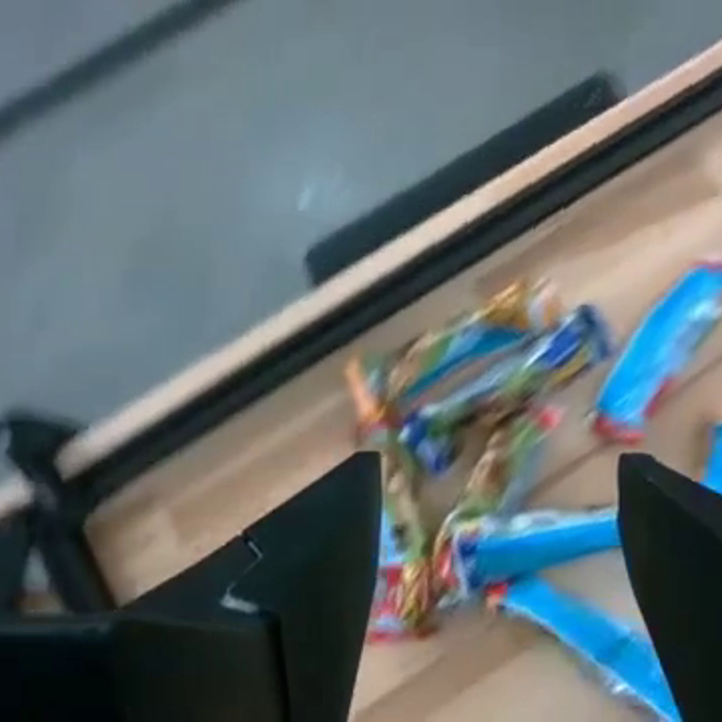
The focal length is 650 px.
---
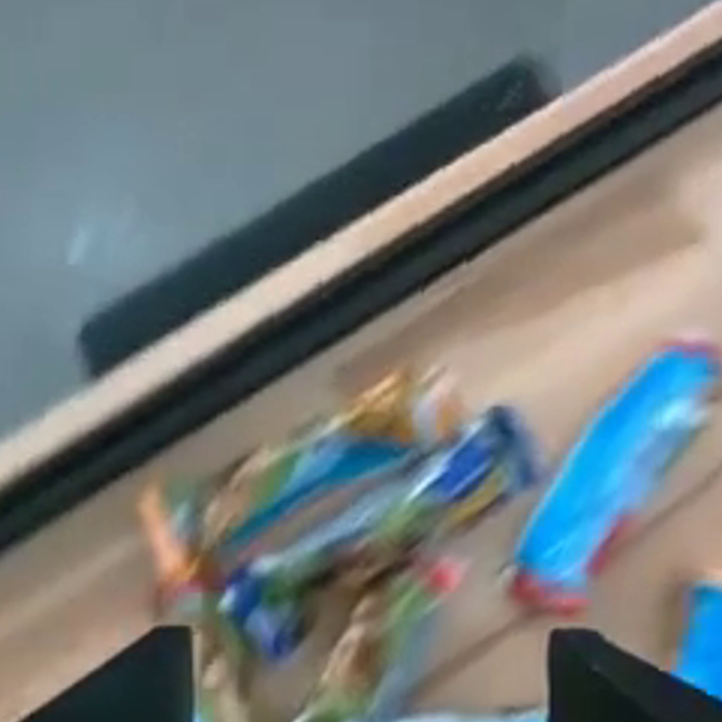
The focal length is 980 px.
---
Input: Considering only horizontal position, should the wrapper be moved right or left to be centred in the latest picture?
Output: Left
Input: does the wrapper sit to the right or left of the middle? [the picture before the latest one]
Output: Right
